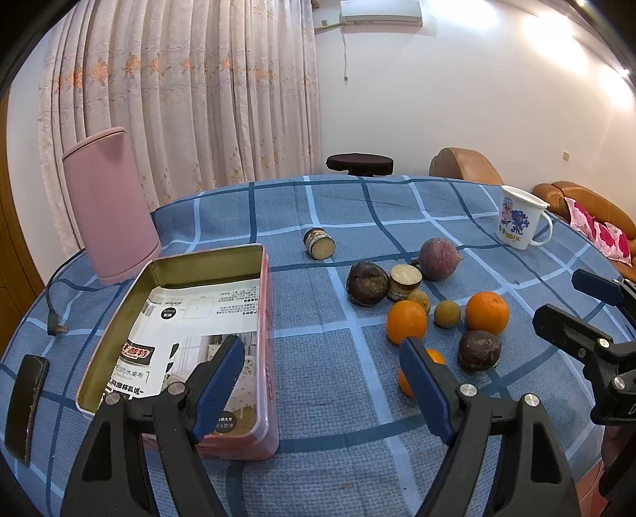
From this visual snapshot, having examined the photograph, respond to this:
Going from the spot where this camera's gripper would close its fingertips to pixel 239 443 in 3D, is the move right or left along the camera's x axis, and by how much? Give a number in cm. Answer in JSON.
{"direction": "left", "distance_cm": 4.0}

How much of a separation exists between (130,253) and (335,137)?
8.269 feet

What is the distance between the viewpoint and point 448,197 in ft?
1.435

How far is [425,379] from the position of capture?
3.20 inches

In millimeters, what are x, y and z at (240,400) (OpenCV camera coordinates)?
(-59, 92, 156)

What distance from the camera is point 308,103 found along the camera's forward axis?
1937mm

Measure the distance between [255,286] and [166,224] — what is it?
274mm

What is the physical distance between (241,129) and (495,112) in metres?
2.508

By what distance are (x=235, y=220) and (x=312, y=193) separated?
14.3cm

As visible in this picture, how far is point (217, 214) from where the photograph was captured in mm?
394

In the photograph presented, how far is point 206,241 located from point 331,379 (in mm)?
312

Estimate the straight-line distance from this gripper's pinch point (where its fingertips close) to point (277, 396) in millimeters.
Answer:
72

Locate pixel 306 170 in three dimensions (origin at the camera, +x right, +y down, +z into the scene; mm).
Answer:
(-136, -1004, 2203)

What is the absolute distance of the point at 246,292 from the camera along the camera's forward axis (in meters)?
0.259

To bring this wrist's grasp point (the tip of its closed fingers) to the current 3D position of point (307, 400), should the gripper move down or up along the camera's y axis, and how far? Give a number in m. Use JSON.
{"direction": "down", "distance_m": 0.056}

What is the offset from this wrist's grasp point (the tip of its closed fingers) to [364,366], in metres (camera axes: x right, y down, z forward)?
(0.035, 0.038, 0.051)

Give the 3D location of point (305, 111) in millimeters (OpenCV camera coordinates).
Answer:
(-140, -1519, 1916)

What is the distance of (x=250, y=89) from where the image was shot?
1213mm

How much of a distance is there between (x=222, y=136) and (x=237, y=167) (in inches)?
8.34

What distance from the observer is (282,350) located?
0.654 feet

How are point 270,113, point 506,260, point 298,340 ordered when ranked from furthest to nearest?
point 270,113 → point 506,260 → point 298,340

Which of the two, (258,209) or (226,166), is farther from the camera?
(226,166)

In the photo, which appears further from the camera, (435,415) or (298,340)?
(298,340)

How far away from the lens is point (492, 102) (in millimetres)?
1595

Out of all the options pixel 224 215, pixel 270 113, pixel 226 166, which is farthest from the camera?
pixel 270 113

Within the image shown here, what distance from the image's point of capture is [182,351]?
0.190 m

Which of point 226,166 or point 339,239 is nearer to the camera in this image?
point 339,239
